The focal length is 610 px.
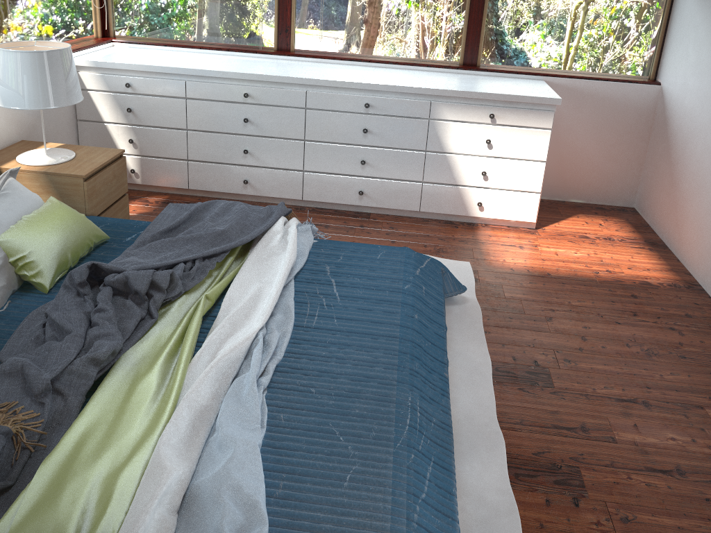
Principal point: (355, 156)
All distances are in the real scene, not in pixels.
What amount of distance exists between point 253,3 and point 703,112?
9.87 feet

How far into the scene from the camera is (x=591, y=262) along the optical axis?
3553 millimetres

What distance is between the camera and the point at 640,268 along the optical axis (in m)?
3.52

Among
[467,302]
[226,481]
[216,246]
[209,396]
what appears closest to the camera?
[226,481]

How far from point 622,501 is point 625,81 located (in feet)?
9.58

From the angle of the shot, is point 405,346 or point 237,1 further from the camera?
point 237,1

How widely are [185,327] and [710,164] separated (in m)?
2.93

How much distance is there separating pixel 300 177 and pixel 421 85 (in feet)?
3.23

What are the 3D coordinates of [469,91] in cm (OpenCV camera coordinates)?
(70, -39, 369)

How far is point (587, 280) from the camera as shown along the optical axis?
3.34 m

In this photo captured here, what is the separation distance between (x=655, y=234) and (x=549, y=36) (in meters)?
1.51

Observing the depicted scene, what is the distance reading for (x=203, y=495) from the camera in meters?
1.47

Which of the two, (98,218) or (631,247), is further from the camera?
(631,247)

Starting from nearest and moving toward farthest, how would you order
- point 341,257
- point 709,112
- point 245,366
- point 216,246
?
point 245,366 → point 216,246 → point 341,257 → point 709,112

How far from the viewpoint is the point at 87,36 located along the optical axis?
433 centimetres

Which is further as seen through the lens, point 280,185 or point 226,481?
point 280,185

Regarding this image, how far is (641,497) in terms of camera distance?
1.98m

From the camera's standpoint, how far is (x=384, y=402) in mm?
1902

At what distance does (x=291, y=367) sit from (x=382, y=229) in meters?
1.83

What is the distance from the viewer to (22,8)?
3592 mm

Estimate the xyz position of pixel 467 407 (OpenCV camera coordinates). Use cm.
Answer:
(43, 96, 232)

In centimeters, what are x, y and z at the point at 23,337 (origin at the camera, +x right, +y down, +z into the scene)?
(-108, 59, 197)

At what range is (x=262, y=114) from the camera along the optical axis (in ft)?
12.7
